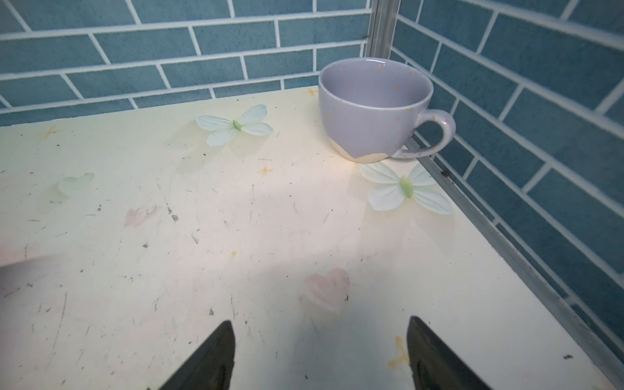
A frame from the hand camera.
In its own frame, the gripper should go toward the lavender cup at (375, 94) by 7.9 cm right and 7.8 cm up.
